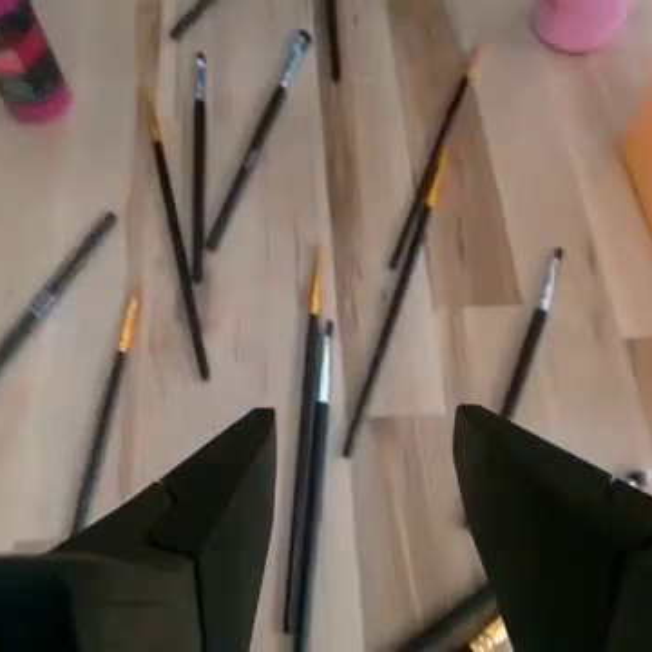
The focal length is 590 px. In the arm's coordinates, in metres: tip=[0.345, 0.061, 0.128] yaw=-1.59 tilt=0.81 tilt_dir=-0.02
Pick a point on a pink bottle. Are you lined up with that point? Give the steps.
Pink bottle: pixel (8, 51)
Where the gripper would land if lowered vertically: (347, 523)
Gap right in the image ≈ -0.152 m
Gap up in the image ≈ 0.195 m
Image right, in the arm's axes = (cos(yaw), sin(yaw)) = (cos(-1.59), sin(-1.59)) = (-0.019, -1.000)
Image up, in the arm's axes = (-sin(yaw), cos(yaw)) = (1.000, -0.019)
Move = gap right × image right + gap up × image up = -0.152 × (-0.019, -1.000) + 0.195 × (1.000, -0.019) = (0.198, 0.148) m
Target = tip + move = (0.345, 0.061) + (0.198, 0.148) = (0.543, 0.209) m
Length of the move = √(0.198² + 0.148²) = 0.247 m
Lined up (within 0.02 m)? 0.247 ≥ 0.02, so no
